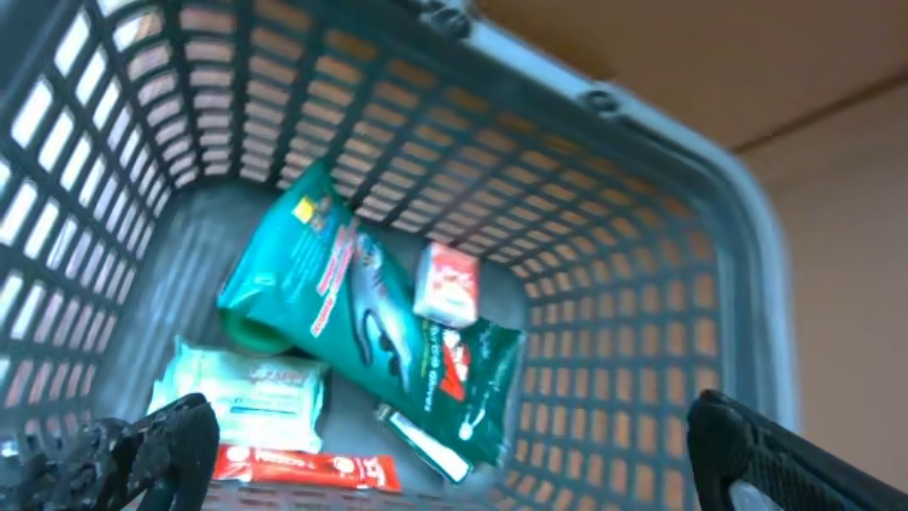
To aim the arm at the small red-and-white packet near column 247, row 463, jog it 14.7 centimeters to the left and 20.2 centimeters down.
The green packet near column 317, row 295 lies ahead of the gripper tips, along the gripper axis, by 19.7 centimeters.
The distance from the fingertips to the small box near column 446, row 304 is 31.2 centimeters.
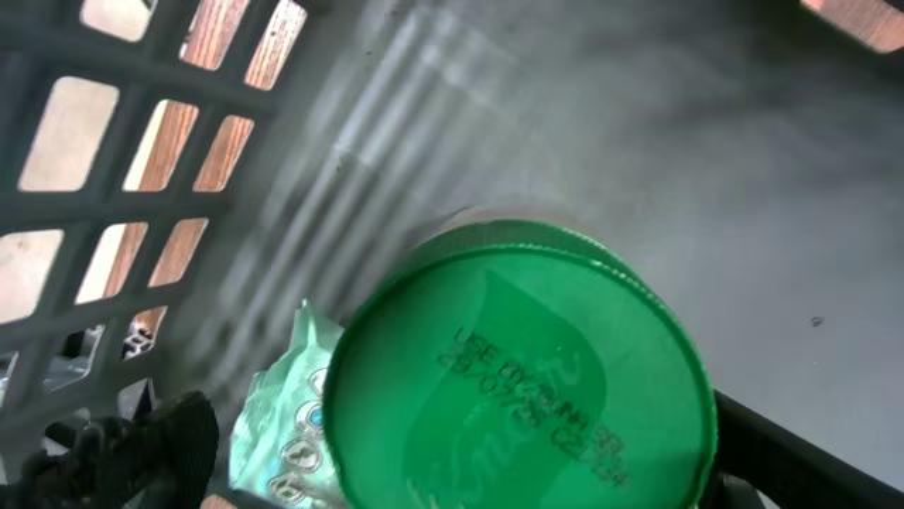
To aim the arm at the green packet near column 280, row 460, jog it 5.7 centimeters to the left and 5.6 centimeters down.
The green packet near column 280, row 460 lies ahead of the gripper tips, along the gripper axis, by 3.5 centimeters.
